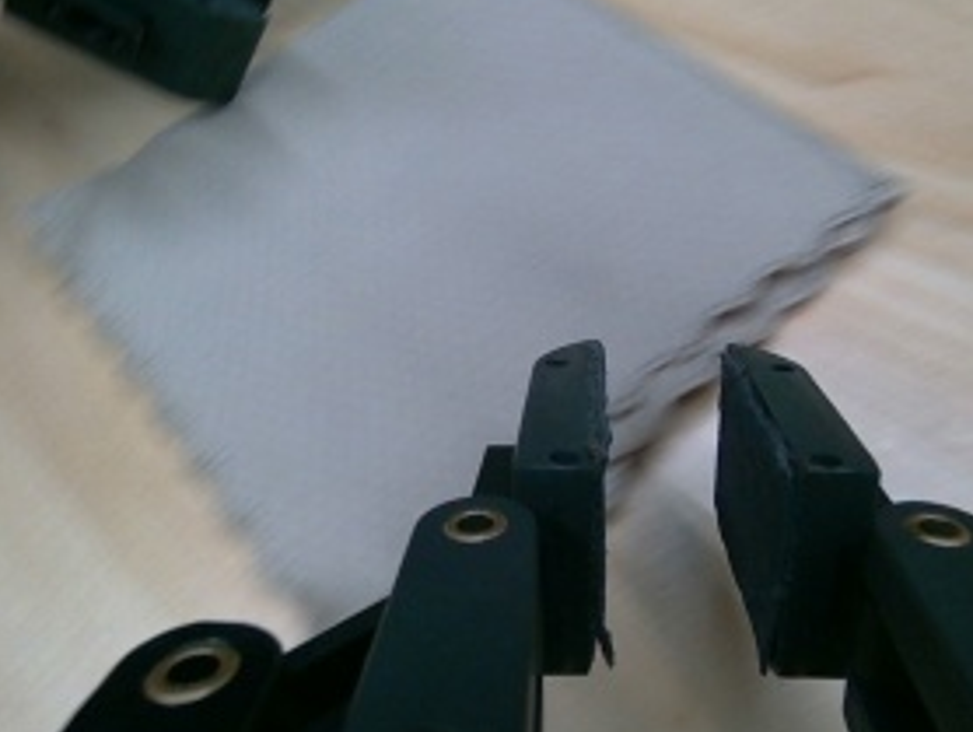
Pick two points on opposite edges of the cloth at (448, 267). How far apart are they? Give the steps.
Real size ≈ 13.2 cm
Edges: (195, 446), (718, 77)
Size in the image = √((718 − 195)² + (446 − 77)²) = 640 px
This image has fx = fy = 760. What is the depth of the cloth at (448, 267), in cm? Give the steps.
Distance = focal length × real size / size in the image = 760 × 13.2 / 640 = 15.7 cm
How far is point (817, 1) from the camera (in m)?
0.181
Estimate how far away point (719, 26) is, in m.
0.179
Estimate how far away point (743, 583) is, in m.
0.087
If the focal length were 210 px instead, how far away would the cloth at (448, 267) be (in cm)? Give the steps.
Distance = focal length × real size / size in the image = 210 × 13.2 / 640 = 4.3 cm
